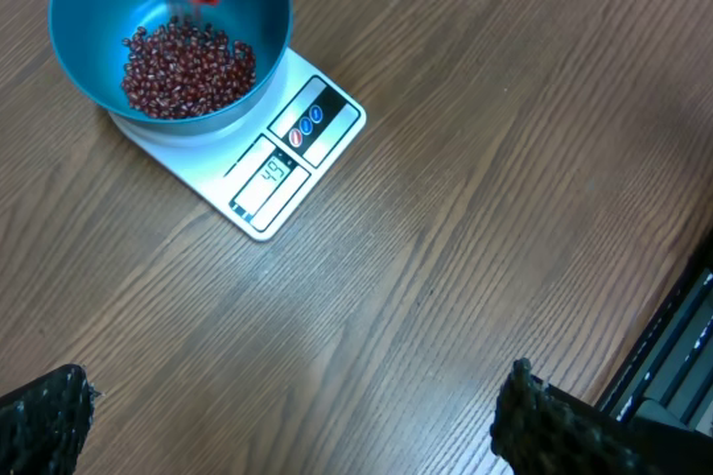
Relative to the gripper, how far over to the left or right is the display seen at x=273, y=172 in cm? left 2.2
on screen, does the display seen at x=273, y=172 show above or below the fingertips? above
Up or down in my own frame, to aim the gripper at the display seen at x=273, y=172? down
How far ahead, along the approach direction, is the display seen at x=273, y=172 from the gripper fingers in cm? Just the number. 28.1
